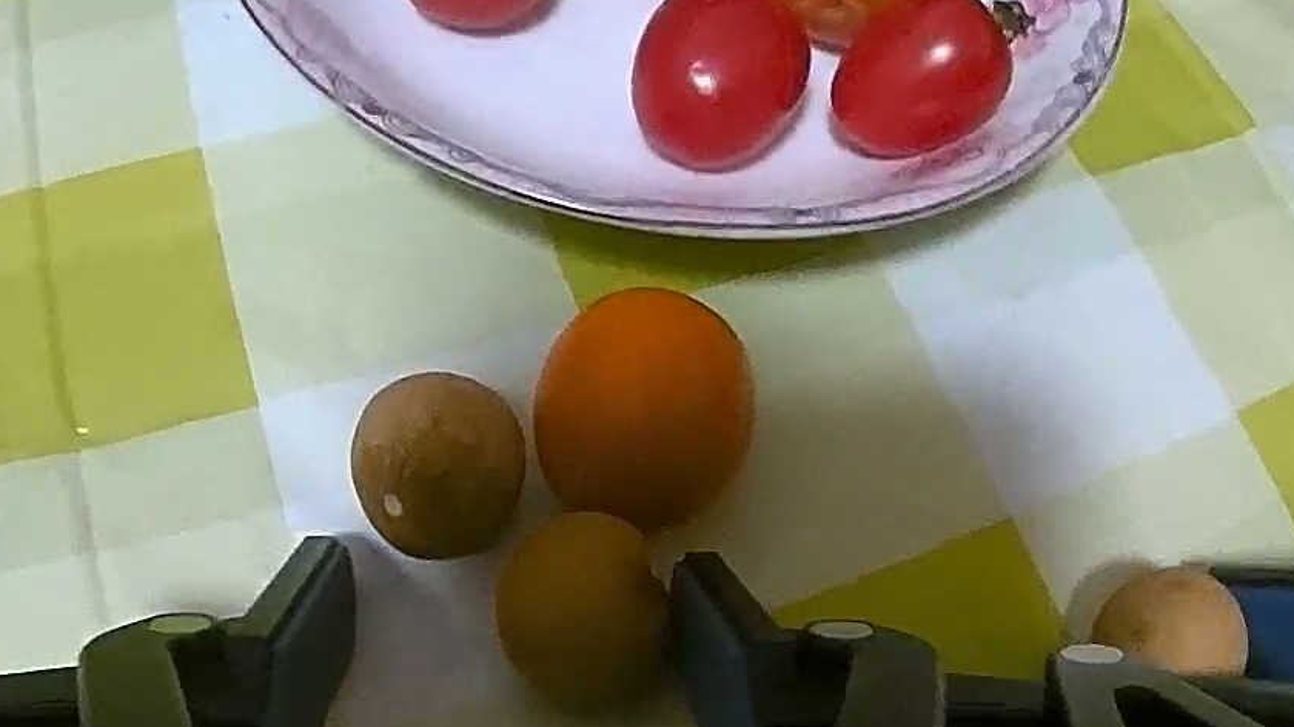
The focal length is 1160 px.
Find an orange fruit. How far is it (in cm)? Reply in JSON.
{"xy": [641, 393], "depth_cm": 15.8}
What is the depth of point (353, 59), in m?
0.193
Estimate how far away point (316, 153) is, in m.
0.207
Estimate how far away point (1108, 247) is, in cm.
20.5
